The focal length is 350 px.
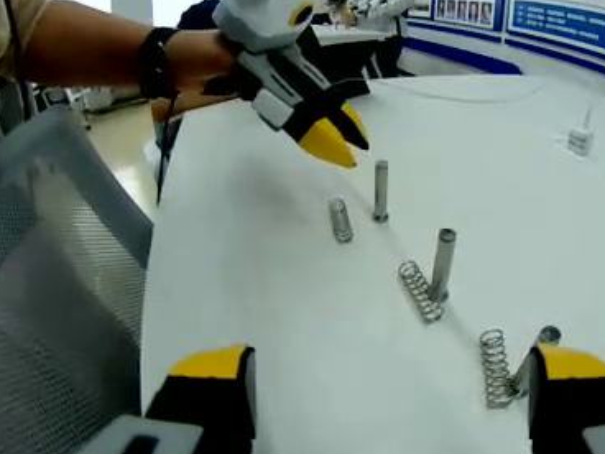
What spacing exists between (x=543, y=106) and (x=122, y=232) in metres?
0.808

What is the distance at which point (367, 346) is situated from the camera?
0.689 ft

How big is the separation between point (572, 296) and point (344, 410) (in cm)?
19.1

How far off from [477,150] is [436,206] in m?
0.169

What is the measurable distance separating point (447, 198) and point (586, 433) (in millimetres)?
316

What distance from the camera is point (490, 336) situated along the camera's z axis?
0.196 meters

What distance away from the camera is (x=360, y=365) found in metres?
0.199

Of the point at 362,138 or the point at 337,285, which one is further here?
the point at 362,138

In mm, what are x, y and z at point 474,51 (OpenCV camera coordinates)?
(1559, -1666, 2666)

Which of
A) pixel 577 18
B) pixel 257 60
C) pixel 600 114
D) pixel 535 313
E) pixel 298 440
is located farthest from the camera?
pixel 577 18

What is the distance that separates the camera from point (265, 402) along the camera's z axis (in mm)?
186

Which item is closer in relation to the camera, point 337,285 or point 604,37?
point 337,285

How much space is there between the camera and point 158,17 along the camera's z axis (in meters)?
3.626

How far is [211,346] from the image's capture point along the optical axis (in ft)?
0.728

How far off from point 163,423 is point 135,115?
13.572ft

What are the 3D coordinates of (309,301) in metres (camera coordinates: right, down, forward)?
(0.004, 0.054, 0.247)

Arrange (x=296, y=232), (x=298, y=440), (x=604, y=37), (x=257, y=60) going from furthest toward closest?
(x=604, y=37) → (x=296, y=232) → (x=257, y=60) → (x=298, y=440)

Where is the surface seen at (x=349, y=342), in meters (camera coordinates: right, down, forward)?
(0.027, 0.075, 0.214)

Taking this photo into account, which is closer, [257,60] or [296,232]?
[257,60]

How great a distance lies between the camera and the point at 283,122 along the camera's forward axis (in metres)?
0.260

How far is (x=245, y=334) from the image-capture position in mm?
228

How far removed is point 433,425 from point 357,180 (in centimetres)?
27.9

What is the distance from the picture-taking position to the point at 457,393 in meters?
0.170
